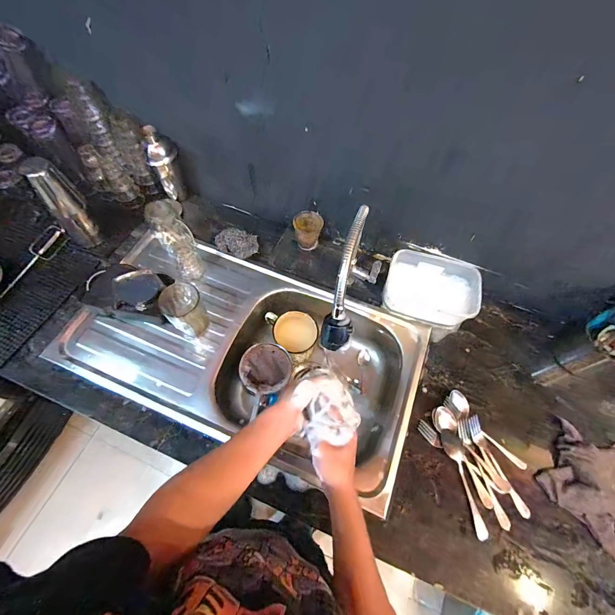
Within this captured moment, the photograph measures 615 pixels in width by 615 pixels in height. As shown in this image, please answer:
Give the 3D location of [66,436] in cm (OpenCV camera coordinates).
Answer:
(-102.3, 54.7, 132.4)

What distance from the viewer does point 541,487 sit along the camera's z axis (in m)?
0.577

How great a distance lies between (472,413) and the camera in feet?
2.063

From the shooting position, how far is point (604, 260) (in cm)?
62.2

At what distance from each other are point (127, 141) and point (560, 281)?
1.084m

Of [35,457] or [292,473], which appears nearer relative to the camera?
[292,473]

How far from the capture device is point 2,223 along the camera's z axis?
2.575 ft

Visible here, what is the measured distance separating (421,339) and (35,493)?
63.86 inches

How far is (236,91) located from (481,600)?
114.9 cm

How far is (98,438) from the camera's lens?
1.405m

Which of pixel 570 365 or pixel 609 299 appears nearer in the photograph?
pixel 609 299

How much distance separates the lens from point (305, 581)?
0.371 metres

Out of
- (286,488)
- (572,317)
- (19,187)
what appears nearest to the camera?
(286,488)

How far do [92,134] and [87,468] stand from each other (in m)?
1.369

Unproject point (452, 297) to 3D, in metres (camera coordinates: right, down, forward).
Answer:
(0.339, -0.024, 0.731)

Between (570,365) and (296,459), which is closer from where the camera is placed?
(296,459)

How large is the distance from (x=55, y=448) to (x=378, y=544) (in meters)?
1.419

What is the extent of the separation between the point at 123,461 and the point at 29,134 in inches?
53.51

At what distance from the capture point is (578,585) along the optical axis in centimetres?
52.3

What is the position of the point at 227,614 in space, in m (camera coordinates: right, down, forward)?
(-0.069, 0.267, 0.271)

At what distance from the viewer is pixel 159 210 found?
715mm

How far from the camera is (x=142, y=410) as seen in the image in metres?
0.610

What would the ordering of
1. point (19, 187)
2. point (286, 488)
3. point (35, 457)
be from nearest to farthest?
point (286, 488)
point (19, 187)
point (35, 457)
